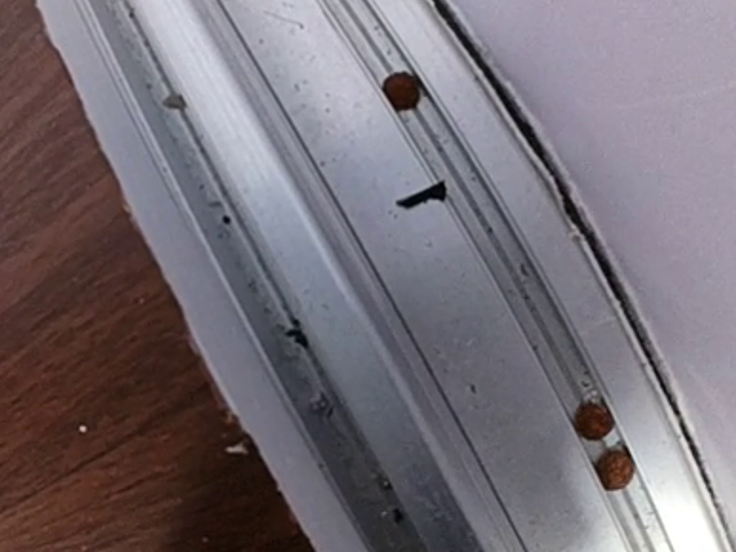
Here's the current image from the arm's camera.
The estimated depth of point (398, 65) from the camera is 13.4 cm.
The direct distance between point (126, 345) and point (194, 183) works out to 3.9 cm.
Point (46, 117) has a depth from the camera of 9.6 cm.
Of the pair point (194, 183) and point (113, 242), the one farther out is point (194, 183).
